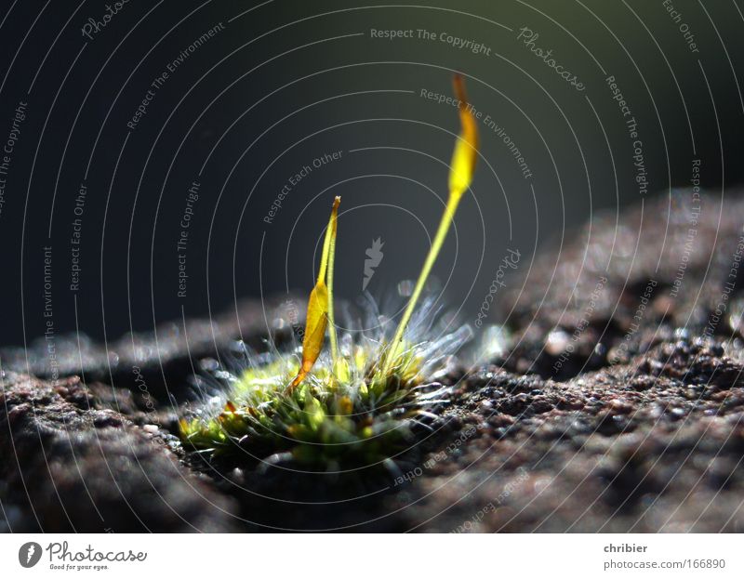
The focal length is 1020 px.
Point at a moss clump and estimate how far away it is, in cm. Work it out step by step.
Pixel: (342, 380)
Edge pixels: (264, 455), (476, 129)
Apparent size = sqrt((476 - 264)^2 + (455 - 129)^2) = 389 px
True size ≈ 1.5 cm
Distance = focal length * true size / apparent size = 1020 * 1.5 / 389 = 3.9 cm
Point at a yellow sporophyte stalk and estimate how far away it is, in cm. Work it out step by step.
Pixel: (455, 197)
Edge pixels: (385, 375), (460, 77)
Apparent size = sqrt((460 - 385)^2 + (375 - 77)^2) = 307 px
True size ≈ 1.0 cm
Distance = focal length * true size / apparent size = 1020 * 1.0 / 307 = 3.3 cm
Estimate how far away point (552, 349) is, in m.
0.05
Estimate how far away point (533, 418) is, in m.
0.04
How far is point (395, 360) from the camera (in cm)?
4.1
